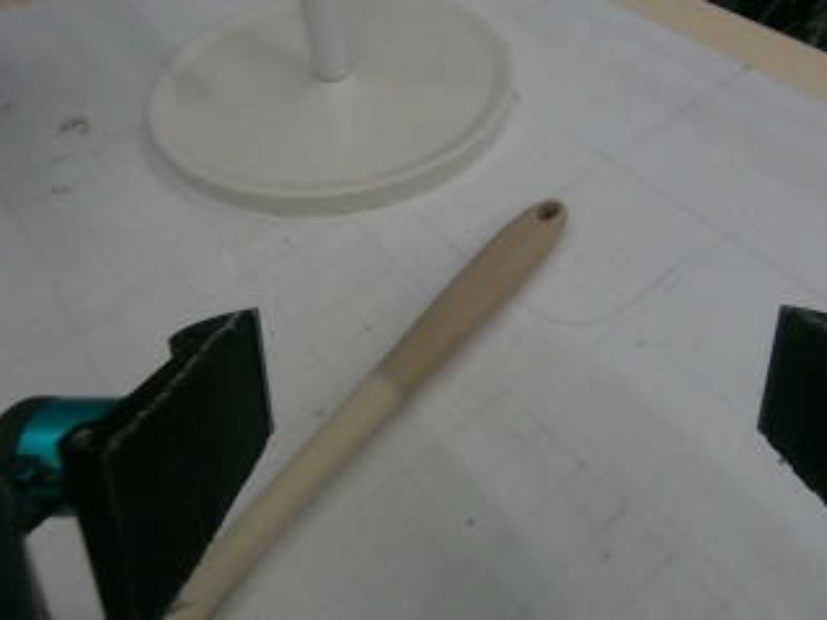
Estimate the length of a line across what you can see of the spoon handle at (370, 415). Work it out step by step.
Actual span ≈ 1.7 cm
Opposite edges: (349, 395), (383, 427)
Span in pixels = √((383 - 349)² + (427 - 395)²) = 47 px
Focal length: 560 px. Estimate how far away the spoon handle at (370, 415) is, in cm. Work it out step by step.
Distance from the camera = focal length · actual span / span in pixels = 560 · 1.7 / 47 = 20.3 cm
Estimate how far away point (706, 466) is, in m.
0.19
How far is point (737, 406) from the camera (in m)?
0.20
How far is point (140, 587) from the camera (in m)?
0.06
